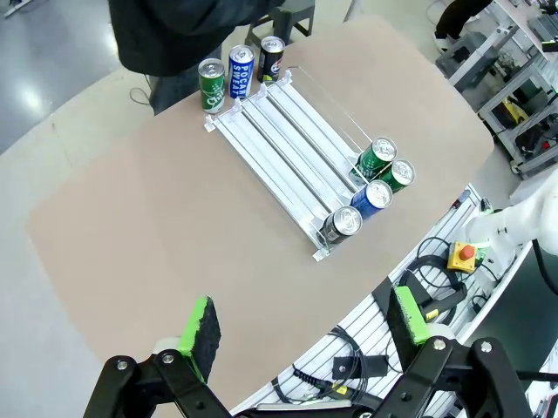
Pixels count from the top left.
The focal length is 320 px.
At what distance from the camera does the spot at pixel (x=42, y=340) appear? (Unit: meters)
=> 1.197
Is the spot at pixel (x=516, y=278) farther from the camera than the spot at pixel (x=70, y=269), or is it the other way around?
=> spot at pixel (x=516, y=278)
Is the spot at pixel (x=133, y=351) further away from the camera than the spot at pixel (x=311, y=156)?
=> no
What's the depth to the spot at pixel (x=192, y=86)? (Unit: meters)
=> 0.812
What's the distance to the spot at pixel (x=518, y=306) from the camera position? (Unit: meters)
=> 0.769
